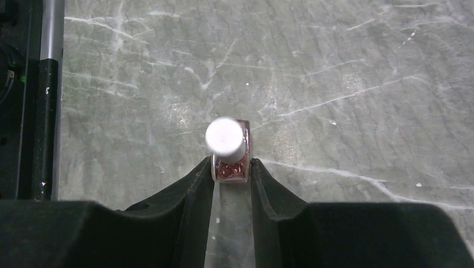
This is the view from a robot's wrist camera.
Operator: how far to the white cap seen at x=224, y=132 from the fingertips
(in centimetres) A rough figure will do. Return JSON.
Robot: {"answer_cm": 5}
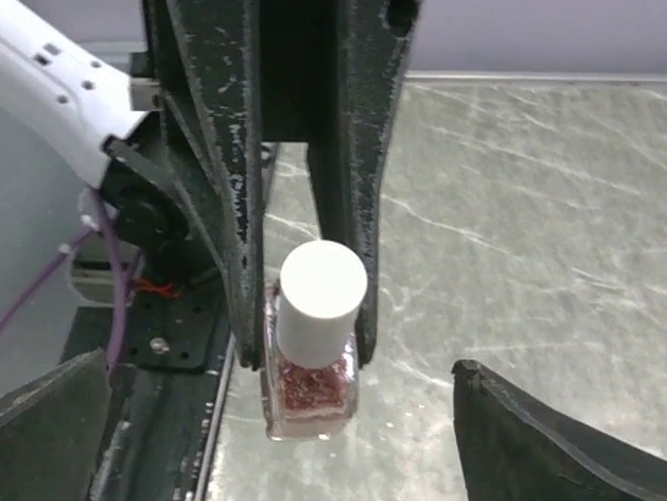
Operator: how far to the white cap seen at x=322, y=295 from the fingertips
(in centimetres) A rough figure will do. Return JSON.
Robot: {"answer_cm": 4}
